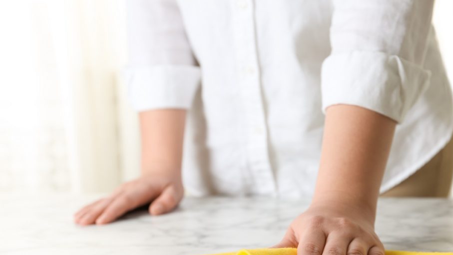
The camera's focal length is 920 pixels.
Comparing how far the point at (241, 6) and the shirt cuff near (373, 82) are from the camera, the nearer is the shirt cuff near (373, 82).
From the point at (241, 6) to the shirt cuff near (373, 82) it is 0.33 m.
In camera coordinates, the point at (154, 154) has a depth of 1.38 m.
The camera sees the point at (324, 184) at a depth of 0.98 m.
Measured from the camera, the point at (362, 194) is 0.96 m away.
